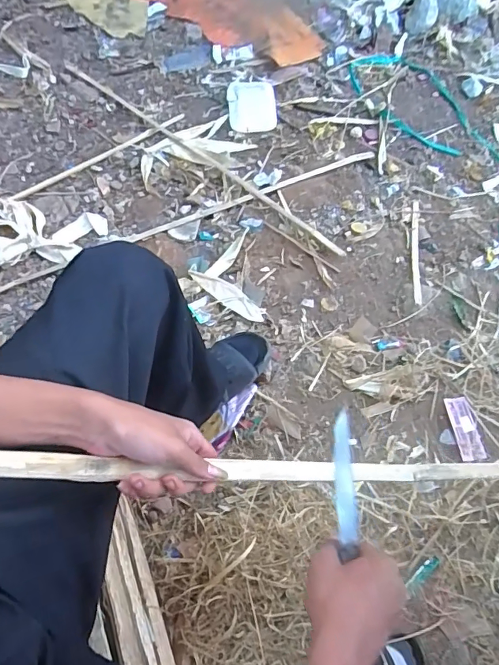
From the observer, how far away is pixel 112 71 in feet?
4.507

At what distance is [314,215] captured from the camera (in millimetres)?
1147

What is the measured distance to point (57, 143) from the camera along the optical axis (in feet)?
4.085

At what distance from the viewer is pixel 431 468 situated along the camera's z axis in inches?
22.86

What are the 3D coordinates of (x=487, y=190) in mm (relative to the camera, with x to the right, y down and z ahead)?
(581, -340, 1197)

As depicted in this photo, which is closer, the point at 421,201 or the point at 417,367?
the point at 417,367

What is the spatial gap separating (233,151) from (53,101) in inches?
20.34

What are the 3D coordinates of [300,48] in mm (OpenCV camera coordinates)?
(142, -799, 1416)

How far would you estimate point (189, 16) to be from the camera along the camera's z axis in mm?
1471

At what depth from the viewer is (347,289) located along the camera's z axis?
3.451 feet

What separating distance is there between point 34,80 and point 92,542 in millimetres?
1356

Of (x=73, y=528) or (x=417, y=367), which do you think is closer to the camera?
(x=73, y=528)

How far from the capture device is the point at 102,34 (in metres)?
1.434

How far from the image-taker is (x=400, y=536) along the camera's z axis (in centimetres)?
77.5

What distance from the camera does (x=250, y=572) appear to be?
714 mm

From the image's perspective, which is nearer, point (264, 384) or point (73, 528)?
point (73, 528)

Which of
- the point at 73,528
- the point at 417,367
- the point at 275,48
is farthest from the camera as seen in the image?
the point at 275,48

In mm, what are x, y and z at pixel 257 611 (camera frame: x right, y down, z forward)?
(13, 453, 701)

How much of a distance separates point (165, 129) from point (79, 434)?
1.066 m

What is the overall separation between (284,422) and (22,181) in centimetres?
88.3

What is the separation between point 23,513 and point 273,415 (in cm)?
56.7

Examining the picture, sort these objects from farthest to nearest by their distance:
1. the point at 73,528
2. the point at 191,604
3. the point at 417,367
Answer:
the point at 417,367 → the point at 191,604 → the point at 73,528

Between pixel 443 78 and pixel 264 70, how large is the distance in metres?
0.494
